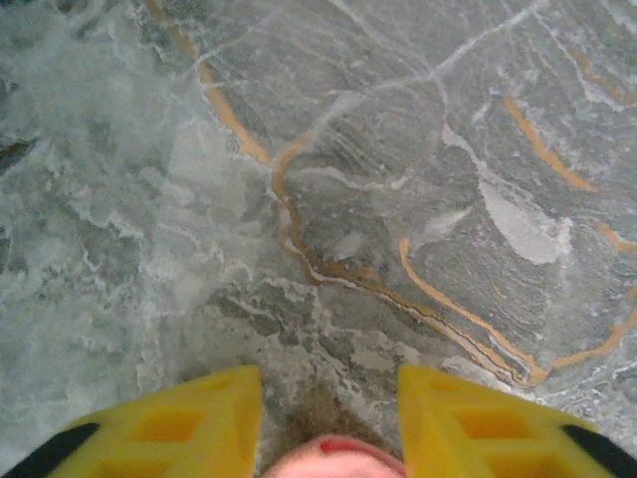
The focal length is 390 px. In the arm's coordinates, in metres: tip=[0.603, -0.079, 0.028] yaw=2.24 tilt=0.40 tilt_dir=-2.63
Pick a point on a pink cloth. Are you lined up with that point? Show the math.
Pink cloth: pixel (332, 455)
Spot straight below the gripper: (328, 382)
Offset right in the image: about 0.001 m
Offset up in the image: about -0.018 m
Image right, in the arm's axes = (cos(yaw), sin(yaw)) = (cos(2.24), sin(2.24)) = (-0.620, 0.784)
Image up, in the arm's axes = (-sin(yaw), cos(yaw)) = (-0.784, -0.620)
Move = offset right * image right + offset up * image up = 0.001 * (-0.620, 0.784) + (-0.018) * (-0.784, -0.620) = (0.013, 0.012) m
Target = tip + move = (0.603, -0.079) + (0.013, 0.012) = (0.616, -0.067) m
Length of the move = sqrt(0.013^2 + 0.012^2) = 0.018 m
Lined up (within 0.02 m)? 0.018 < 0.02, so yes
